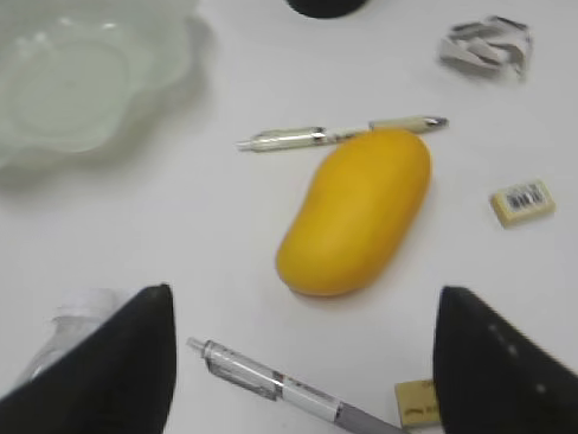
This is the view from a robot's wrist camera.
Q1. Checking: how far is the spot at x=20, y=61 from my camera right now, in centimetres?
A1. 45.6 cm.

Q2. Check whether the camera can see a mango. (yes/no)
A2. Yes.

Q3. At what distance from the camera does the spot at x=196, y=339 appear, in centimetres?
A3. 35.2 cm.

